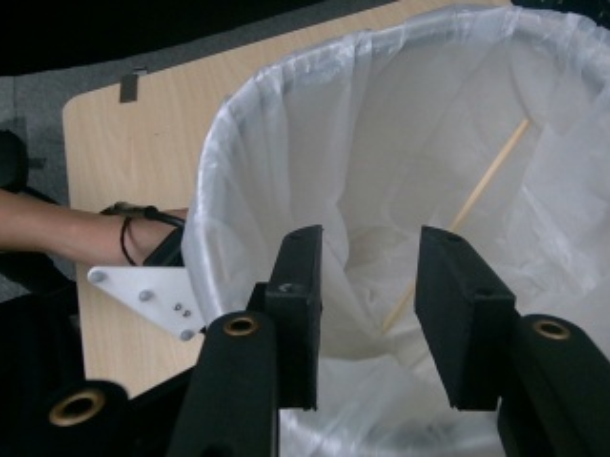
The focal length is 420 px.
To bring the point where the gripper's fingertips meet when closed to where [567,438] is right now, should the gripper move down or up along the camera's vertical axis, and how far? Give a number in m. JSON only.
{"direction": "down", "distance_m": 0.020}

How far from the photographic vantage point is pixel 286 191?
0.236m

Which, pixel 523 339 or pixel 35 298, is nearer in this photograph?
pixel 523 339

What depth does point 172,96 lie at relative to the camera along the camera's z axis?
52.4 cm

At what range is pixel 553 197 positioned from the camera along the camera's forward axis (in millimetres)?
224

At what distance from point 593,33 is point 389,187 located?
165mm

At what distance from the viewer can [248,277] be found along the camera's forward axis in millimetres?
174

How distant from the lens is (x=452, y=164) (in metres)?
0.310

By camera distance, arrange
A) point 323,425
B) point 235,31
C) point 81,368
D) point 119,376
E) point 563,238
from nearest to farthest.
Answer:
point 323,425 < point 563,238 < point 119,376 < point 81,368 < point 235,31

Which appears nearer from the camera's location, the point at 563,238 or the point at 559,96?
the point at 559,96

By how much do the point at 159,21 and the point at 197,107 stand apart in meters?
0.863

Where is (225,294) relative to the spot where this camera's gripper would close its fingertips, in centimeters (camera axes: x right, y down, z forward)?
(-4.5, 1.8, 4.5)

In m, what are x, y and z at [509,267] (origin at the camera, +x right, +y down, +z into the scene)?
(0.141, 0.027, 0.277)

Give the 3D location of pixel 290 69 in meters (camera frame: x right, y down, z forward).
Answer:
(-0.007, -0.076, 0.198)

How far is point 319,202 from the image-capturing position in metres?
0.270

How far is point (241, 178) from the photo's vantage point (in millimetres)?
196

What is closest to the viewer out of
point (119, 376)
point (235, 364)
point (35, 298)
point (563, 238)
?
point (235, 364)

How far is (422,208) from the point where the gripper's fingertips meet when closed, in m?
0.256

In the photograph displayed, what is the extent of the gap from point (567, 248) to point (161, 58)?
1.477m

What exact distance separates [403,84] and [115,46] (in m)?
1.254

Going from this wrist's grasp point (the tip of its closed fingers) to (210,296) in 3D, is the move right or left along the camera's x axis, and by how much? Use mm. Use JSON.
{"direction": "left", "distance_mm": 50}

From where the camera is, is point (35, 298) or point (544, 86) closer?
point (544, 86)

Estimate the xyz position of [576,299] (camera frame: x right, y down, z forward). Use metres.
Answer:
(0.155, 0.041, 0.226)

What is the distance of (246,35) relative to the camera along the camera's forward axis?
1.364 metres

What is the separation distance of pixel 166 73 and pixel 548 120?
1.536 feet

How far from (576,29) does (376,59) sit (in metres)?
0.095

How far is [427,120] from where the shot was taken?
264 mm
